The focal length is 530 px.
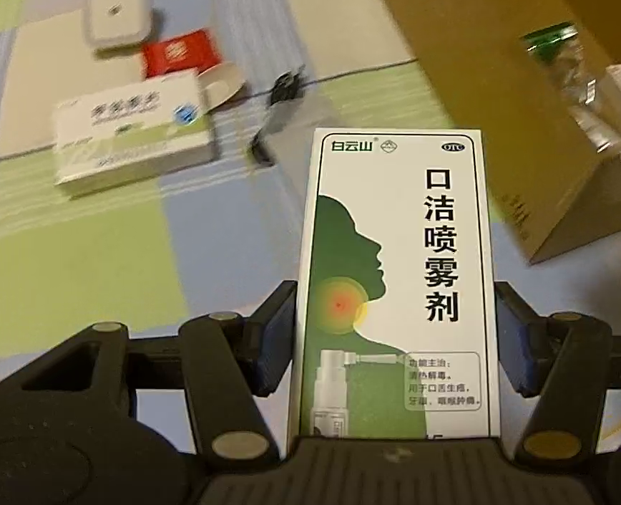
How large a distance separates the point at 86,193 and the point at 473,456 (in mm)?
377

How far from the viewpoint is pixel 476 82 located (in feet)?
1.145

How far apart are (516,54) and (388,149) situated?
0.590 feet

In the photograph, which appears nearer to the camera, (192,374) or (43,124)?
(192,374)

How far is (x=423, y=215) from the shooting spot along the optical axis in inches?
5.94

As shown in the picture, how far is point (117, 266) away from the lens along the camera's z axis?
0.356m

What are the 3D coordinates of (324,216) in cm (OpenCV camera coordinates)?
(0.4, -1.0, 15.5)

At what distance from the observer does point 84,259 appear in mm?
357

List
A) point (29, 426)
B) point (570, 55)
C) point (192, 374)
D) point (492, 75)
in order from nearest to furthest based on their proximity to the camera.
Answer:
1. point (29, 426)
2. point (192, 374)
3. point (492, 75)
4. point (570, 55)

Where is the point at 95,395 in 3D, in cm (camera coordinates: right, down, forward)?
(-3.5, 2.4, 8.0)

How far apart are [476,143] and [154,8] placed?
0.430m

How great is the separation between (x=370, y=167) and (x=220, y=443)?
10.8cm

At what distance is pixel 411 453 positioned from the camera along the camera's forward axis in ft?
0.210

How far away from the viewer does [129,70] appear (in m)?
0.437

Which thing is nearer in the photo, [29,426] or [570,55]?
[29,426]

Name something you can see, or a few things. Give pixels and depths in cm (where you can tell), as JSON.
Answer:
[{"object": "white medicine box", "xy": [136, 137], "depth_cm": 37.2}, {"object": "checked tablecloth", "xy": [50, 266], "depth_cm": 35.4}, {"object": "red packet", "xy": [182, 53], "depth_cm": 42.2}, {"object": "black cable", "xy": [285, 88]}, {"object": "green-and-white spray box", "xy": [397, 273], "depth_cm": 14.5}]

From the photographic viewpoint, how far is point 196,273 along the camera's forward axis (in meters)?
0.355

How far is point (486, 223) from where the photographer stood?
14.8 cm
